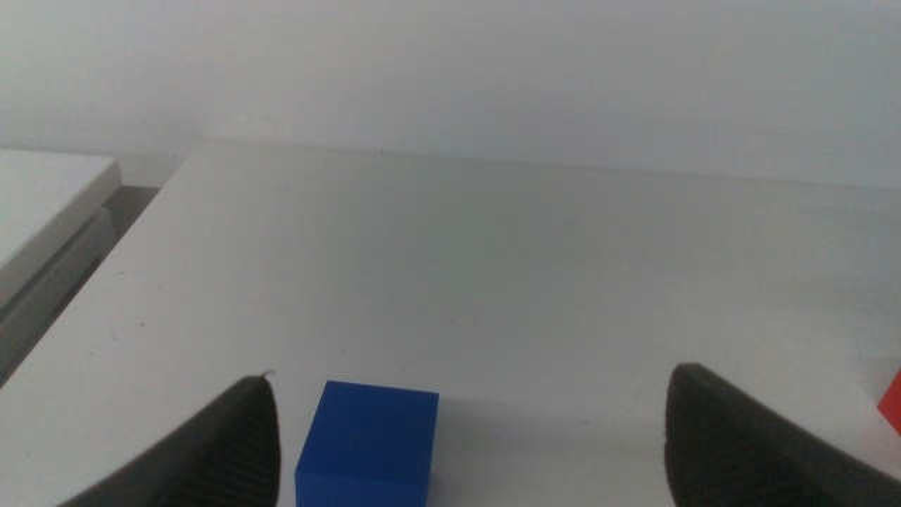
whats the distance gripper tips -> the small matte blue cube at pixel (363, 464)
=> ~0.147 meters.
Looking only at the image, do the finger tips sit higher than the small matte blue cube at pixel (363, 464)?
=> Yes.
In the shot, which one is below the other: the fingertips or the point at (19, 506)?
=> The point at (19, 506).
